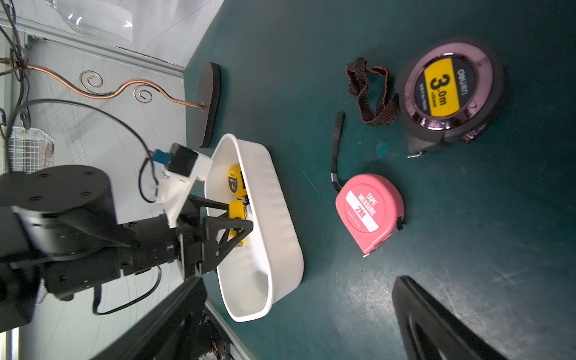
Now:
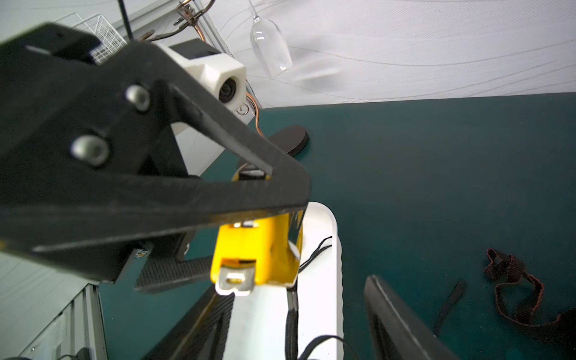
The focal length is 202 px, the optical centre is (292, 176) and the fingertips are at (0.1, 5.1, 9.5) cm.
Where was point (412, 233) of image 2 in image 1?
[303, 97]
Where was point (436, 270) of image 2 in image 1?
[323, 119]
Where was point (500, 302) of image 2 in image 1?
[364, 110]
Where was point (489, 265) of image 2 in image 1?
[349, 83]
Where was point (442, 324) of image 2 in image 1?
[337, 160]
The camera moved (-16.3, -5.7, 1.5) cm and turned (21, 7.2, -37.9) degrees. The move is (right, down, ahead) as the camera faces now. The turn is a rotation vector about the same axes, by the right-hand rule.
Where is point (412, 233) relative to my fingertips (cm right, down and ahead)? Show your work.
In image 1: (303, 97)
Lens distortion: small
Without the rotation = (303, 97) rotated by (-21, -7.2, 37.9) degrees = (299, 184)
Shift in x = 299 - 412 = -113 px
Pixels from centre = 299 - 292 = 7 px
Depth = (focal length · move right - pixels from centre · move ahead) / shift = (202 · (-16.3) - 7 · 1.5) / (-113) = (-3292.6 - 10.5) / (-113) = -3303.1 / (-113) = 29.2 cm
Right of the camera ≈ 17.4 cm
Down from the camera ≈ 7.7 cm
From the fingertips = (right, down, depth) - fingertips = (17.4, 7.7, 29.2) - (0.1, 5.1, 9.5) = (17.3, 2.6, 19.7) cm
If I closed now, would that point be between the fingertips? no
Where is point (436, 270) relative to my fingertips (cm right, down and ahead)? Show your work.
In image 1: (323, 119)
Lens distortion: small
Without the rotation = (323, 119) rotated by (-21, -7.2, 37.9) degrees = (303, 212)
Shift in x = 303 - 436 = -133 px
Pixels from centre = 303 - 292 = 11 px
Depth = (focal length · move right - pixels from centre · move ahead) / shift = (202 · (-16.3) - 11 · 1.5) / (-133) = (-3292.6 - 16.5) / (-133) = -3309.1 / (-133) = 24.9 cm
Right of the camera ≈ 17.7 cm
Down from the camera ≈ 10.9 cm
From the fingertips = (right, down, depth) - fingertips = (17.7, 10.9, 24.9) - (0.1, 5.1, 9.5) = (17.6, 5.8, 15.4) cm
If I closed now, would that point be between the fingertips? no
